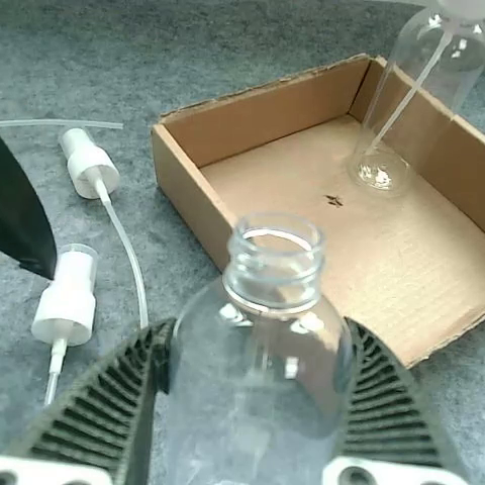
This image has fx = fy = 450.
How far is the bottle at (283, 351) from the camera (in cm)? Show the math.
Actual size ≈ 4.5 cm
Edge pixels: (172, 347), (351, 354)
Size in pixels = √((351 - 172)² + (354 - 347)²) = 179 px
Distance = focal length × actual size / size in pixels = 450 × 4.5 / 179 = 11.3 cm
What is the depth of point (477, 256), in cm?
24.9
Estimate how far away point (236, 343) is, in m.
0.11
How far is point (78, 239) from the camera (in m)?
0.23
